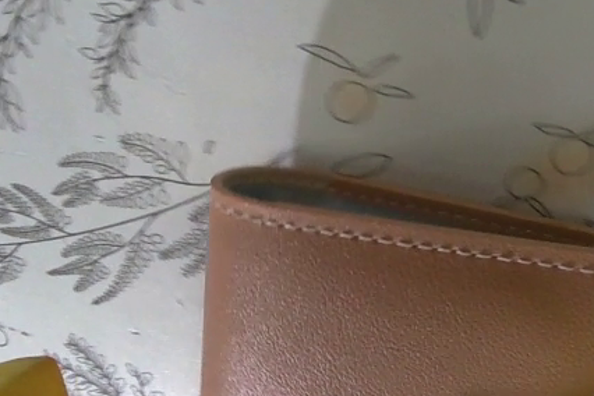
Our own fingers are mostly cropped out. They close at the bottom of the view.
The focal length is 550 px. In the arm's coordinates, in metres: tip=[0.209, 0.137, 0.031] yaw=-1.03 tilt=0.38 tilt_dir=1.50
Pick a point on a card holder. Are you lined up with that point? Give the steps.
Card holder: at (417, 356)
Spot straight below the gripper: (331, 381)
Offset right in the image ≈ 0.014 m
Offset up in the image ≈ 0.006 m
Image right, in the arm's axes = (cos(yaw), sin(yaw)) = (cos(-1.03), sin(-1.03)) = (0.515, -0.857)
Image up, in the arm's axes = (-sin(yaw), cos(yaw)) = (0.857, 0.515)
Move = offset right × image right + offset up × image up = 0.014 × (0.515, -0.857) + 0.006 × (0.857, 0.515) = (0.012, -0.009) m
New position = tip + move = (0.209, 0.137) + (0.012, -0.009) = (0.221, 0.128) m
Length of the move = √(0.012² + (-0.009)²) = 0.015 m
Lined up (within 0.02 m)? 0.015 < 0.02, so yes
